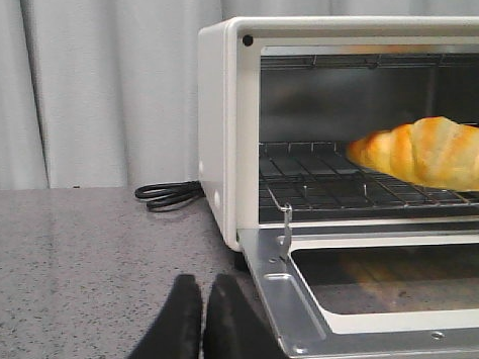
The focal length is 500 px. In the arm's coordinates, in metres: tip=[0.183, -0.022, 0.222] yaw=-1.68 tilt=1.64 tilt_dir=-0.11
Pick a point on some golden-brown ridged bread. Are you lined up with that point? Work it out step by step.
Golden-brown ridged bread: pixel (434, 153)
Where the gripper would land if it went straight down: below the image
Error right in the image ≈ 0.175 m
Error up in the image ≈ 0.255 m
Image right, in the arm's axes = (cos(yaw), sin(yaw)) = (cos(-1.68), sin(-1.68)) = (-0.109, -0.994)
Image up, in the arm's axes = (-sin(yaw), cos(yaw)) = (0.994, -0.109)
Move = error right × image right + error up × image up = 0.175 × (-0.109, -0.994) + 0.255 × (0.994, -0.109) = (0.234, -0.202) m
Goal = tip + move = (0.183, -0.022) + (0.234, -0.202) = (0.417, -0.224) m
Distance to move = √(0.234² + (-0.202)²) = 0.309 m
Lined up (within 0.02 m)? 0.309 ≥ 0.02, so no
